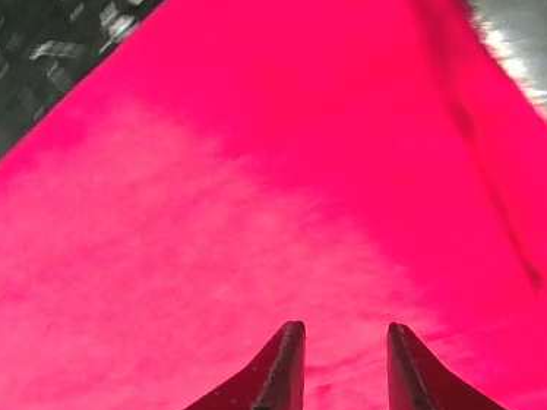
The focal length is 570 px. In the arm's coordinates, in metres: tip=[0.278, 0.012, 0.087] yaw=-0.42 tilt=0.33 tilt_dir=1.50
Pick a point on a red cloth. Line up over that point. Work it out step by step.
Red cloth: at (304, 145)
Going straight down, the gripper lands at: (369, 205)
Error right in the image ~ -0.022 m
Error up in the image ~ 0.023 m
Image right, in the arm's axes = (cos(yaw), sin(yaw)) = (cos(-0.42), sin(-0.42)) = (0.913, -0.408)
Image up, in the arm's axes = (-sin(yaw), cos(yaw)) = (0.408, 0.913)
Move = error right * image right + error up * image up = -0.022 * (0.913, -0.408) + 0.023 * (0.408, 0.913) = (-0.011, 0.030) m
Goal = tip + move = (0.278, 0.012) + (-0.011, 0.030) = (0.267, 0.042) m
Distance to move = sqrt((-0.011)**2 + 0.030**2) = 0.032 m
Lined up before the move (within 0.02 m)? 0.032 >= 0.02, so no
